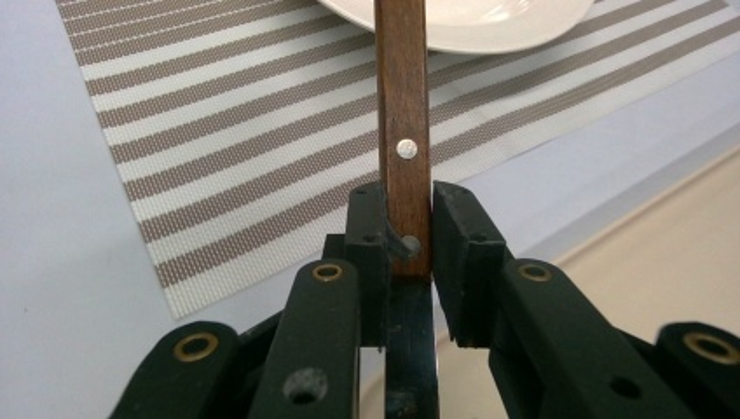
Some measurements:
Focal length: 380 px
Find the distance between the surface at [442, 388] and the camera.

approximately 0.157 m

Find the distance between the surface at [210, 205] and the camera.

approximately 0.180 m

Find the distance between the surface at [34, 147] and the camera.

approximately 0.181 m

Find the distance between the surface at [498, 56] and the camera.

approximately 0.245 m

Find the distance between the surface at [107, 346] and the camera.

approximately 0.151 m

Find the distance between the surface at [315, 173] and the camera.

approximately 0.194 m

